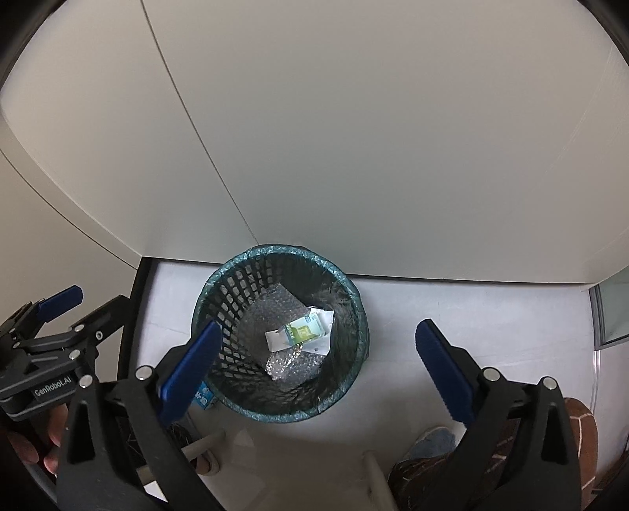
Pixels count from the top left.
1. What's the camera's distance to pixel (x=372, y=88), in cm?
It's about 15.3cm away.
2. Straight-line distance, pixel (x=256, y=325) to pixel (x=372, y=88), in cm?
Close to 46.4cm.
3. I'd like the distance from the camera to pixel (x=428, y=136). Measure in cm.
The camera is 18.6cm from pixel (x=428, y=136).
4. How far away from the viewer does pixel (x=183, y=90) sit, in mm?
Roughly 155mm from the viewpoint.
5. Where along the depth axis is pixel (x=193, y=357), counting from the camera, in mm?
Depth: 79mm.
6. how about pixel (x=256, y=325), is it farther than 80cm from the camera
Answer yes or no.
no
